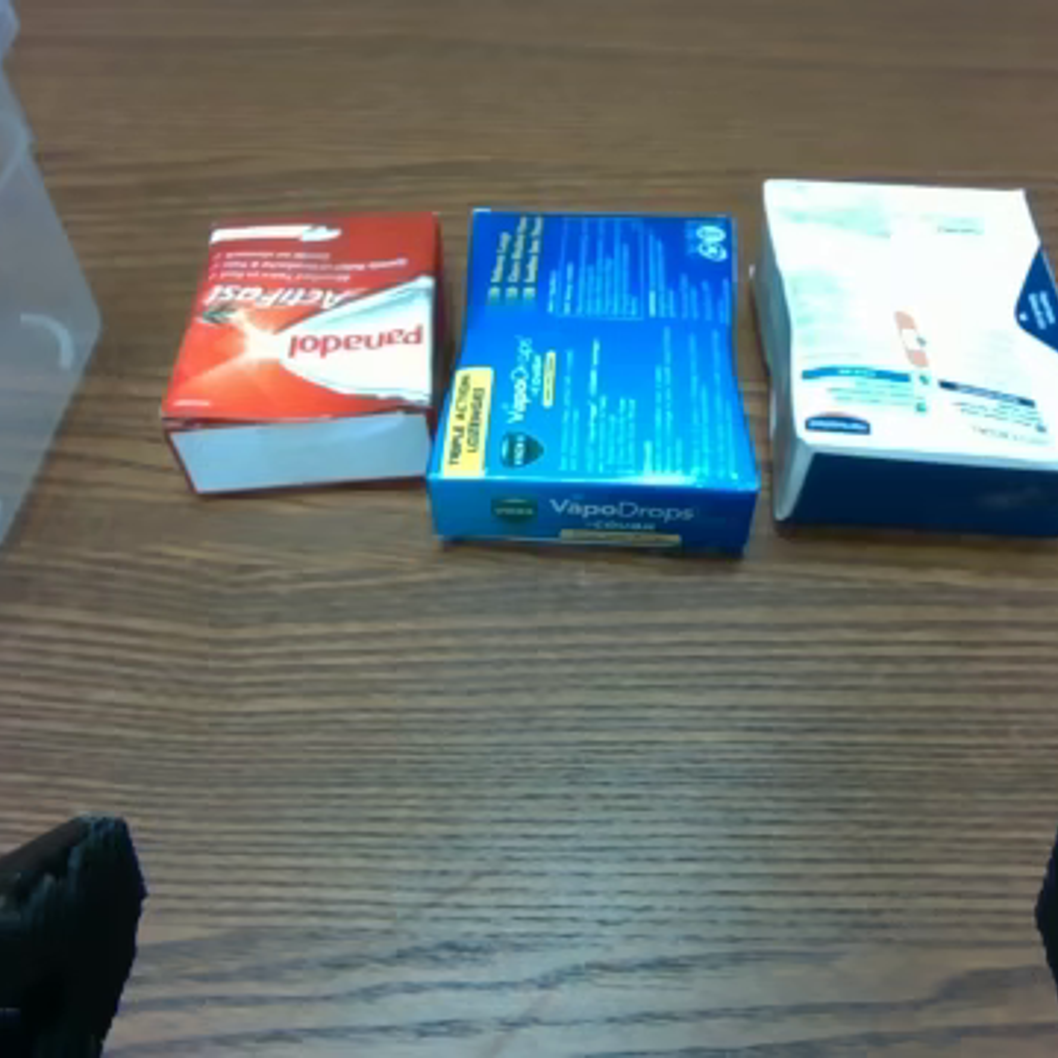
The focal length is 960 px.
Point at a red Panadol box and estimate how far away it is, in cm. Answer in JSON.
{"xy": [301, 392], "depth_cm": 25.1}
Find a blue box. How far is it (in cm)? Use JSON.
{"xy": [595, 451], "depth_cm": 23.7}
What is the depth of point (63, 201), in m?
0.35
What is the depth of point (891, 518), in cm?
25.1
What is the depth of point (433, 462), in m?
0.24
